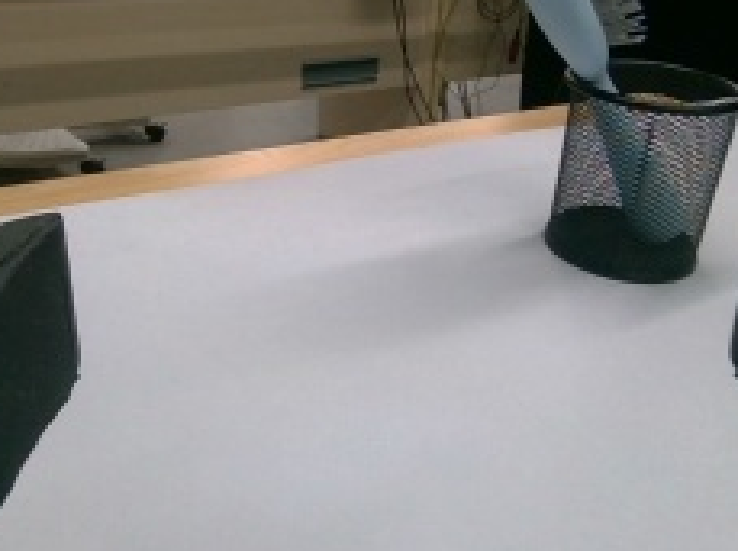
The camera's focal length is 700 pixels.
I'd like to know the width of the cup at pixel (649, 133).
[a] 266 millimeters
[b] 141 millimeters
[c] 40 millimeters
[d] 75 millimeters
d
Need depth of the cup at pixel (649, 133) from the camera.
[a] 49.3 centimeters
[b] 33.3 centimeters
b
